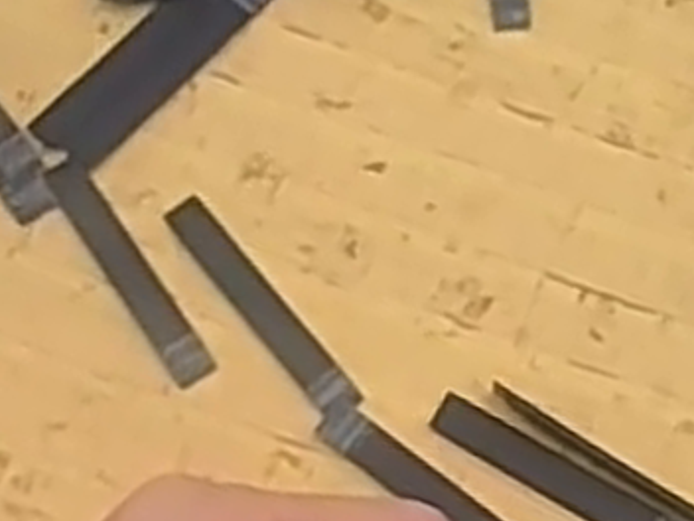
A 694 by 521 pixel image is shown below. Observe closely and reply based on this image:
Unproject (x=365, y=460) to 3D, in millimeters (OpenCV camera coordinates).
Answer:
(4, 42, 330)

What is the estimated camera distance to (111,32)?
37.2 centimetres

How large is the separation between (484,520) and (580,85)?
0.342 feet

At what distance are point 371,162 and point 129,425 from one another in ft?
0.26

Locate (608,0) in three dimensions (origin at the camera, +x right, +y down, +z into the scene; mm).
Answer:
(62, -62, 369)

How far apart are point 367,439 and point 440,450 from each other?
0.02m

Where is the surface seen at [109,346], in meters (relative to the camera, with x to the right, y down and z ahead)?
(-0.051, 0.018, 0.344)

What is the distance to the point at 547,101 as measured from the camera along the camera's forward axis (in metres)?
0.36

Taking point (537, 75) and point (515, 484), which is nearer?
point (515, 484)

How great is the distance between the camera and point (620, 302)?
1.115ft

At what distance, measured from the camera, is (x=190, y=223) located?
35.3cm

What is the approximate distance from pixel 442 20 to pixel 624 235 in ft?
0.23

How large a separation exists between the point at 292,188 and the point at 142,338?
0.154 ft

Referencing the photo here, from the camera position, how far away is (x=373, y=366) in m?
0.34

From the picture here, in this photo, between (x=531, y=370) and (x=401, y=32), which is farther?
(x=401, y=32)

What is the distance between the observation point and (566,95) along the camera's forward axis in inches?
14.16

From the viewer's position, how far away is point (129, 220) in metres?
0.35

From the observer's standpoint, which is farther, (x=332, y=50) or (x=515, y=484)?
(x=332, y=50)

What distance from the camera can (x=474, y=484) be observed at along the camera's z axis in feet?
1.07

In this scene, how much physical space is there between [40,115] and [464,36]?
9.9cm

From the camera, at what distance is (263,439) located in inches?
13.11
